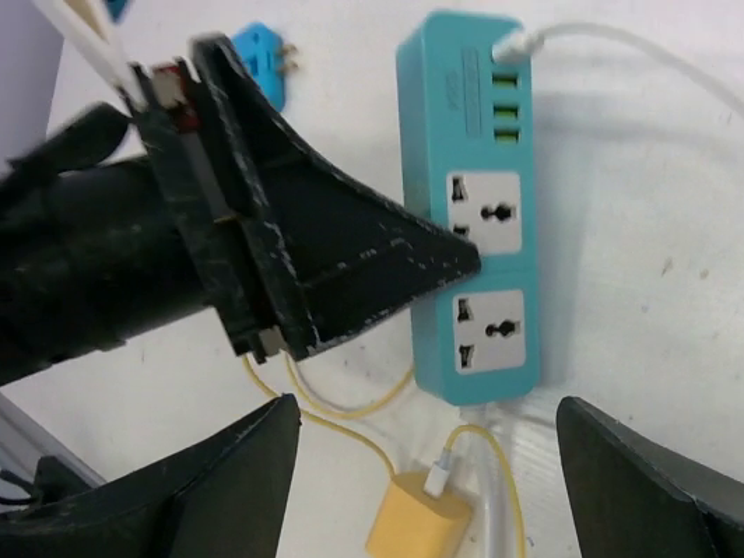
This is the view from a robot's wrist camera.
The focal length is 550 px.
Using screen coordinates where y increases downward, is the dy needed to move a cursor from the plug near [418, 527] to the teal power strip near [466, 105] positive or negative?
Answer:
negative
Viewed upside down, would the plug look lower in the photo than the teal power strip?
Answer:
no
